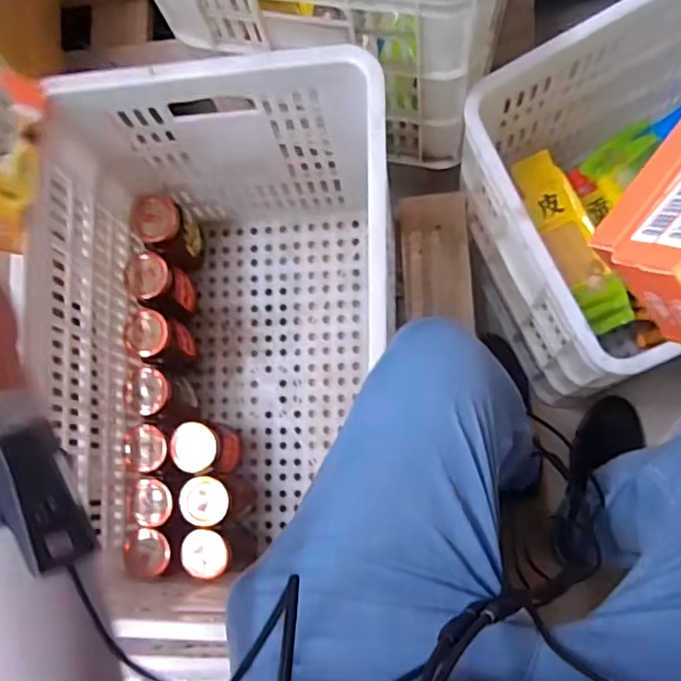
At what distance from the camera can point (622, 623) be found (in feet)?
1.210

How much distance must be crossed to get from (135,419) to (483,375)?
0.481m

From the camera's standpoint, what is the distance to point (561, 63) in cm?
73.7

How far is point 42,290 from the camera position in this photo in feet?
1.979

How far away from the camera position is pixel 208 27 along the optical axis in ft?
2.314

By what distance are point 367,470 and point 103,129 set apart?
488 millimetres

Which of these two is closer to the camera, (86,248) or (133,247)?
(86,248)

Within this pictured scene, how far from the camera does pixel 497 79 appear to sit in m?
0.722

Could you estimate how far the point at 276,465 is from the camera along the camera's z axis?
79.4 cm

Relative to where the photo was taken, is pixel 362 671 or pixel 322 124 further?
pixel 322 124

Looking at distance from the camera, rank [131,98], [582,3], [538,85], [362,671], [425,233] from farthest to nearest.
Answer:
[582,3], [425,233], [538,85], [131,98], [362,671]

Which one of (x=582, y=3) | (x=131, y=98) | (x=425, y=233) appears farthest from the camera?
(x=582, y=3)

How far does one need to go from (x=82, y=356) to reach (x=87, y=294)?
7.1cm

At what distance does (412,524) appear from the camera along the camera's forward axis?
1.258ft

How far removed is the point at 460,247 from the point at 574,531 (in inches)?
16.82

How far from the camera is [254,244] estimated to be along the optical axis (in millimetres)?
876

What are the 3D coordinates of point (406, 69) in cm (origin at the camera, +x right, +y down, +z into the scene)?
(6.8, -26.9, 69.0)

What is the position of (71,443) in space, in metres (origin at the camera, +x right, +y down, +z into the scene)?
(-0.294, 0.117, 0.635)

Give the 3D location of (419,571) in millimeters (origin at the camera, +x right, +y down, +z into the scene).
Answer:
(52, 155, 373)

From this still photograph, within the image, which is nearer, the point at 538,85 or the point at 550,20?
the point at 538,85

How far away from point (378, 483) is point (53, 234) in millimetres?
445

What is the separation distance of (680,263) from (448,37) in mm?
444

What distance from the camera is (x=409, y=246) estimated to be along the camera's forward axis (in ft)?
2.829
